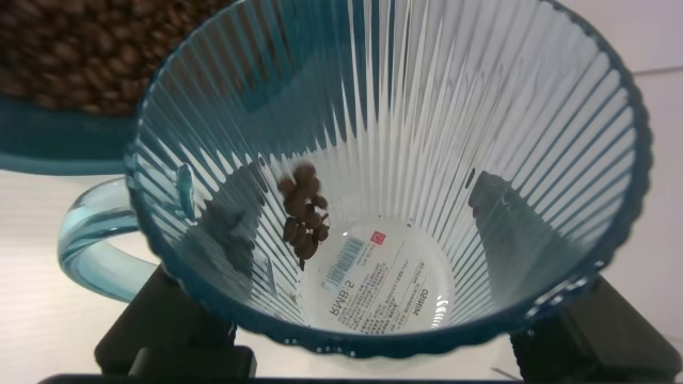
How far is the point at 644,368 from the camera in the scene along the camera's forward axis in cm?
6.3

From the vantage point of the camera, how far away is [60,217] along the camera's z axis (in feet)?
0.59

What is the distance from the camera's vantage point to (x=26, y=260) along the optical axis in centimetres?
17.4

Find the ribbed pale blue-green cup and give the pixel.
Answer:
[428, 117]

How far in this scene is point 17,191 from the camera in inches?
6.65
